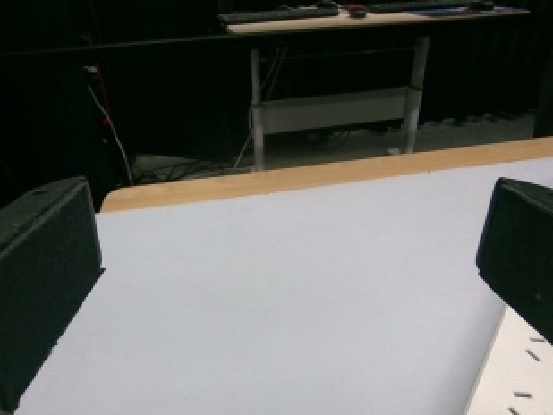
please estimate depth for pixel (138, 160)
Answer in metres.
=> 2.206 metres
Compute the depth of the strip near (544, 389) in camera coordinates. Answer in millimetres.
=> 210 millimetres
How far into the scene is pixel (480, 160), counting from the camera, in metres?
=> 0.543 metres
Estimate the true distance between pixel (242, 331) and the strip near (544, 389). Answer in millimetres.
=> 179 millimetres
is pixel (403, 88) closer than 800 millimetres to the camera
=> no
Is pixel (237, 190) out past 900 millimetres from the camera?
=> no
